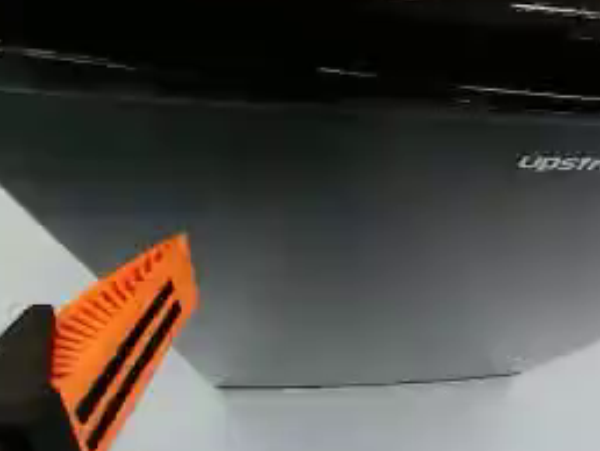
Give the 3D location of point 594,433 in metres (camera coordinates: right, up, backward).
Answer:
(0.463, -0.331, -0.864)

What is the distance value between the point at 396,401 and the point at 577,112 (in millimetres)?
766

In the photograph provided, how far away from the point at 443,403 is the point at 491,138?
0.763m

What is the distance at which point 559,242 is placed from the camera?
0.980 feet

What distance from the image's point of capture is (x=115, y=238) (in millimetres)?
311

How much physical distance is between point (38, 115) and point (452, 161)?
148mm

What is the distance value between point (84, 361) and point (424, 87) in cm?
12.2

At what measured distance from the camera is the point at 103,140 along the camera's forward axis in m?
0.216

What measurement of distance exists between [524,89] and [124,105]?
5.29 inches

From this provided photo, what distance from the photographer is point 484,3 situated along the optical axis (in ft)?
0.544

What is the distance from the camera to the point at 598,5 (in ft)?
0.545

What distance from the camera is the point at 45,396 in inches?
5.25

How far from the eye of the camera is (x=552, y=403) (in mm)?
880

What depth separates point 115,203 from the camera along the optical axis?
270 millimetres

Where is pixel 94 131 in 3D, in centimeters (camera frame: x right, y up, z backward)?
(-7.1, 3.4, -21.1)

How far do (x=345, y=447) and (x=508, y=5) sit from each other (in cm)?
79.9

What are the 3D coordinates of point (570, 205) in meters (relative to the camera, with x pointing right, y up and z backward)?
(0.130, 0.008, -0.252)

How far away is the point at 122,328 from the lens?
15.6 cm
